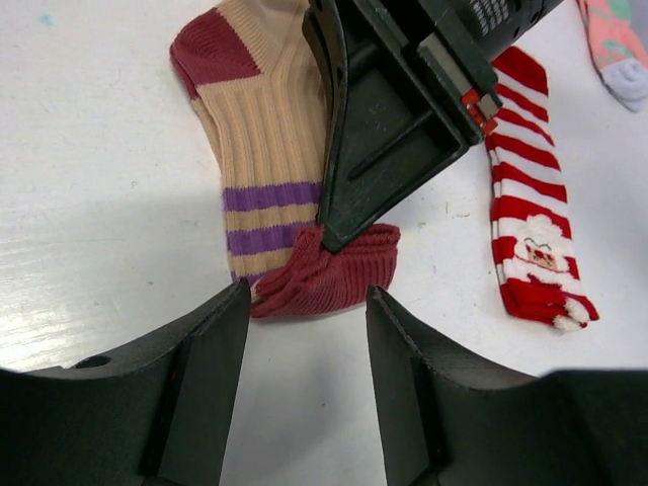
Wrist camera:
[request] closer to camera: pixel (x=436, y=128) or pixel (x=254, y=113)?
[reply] pixel (x=436, y=128)
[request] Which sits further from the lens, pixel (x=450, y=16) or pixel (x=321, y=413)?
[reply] pixel (x=321, y=413)
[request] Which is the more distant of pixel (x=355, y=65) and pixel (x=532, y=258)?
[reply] pixel (x=532, y=258)
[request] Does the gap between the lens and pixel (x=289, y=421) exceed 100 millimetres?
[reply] Yes
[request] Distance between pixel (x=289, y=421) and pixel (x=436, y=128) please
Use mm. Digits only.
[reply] 149
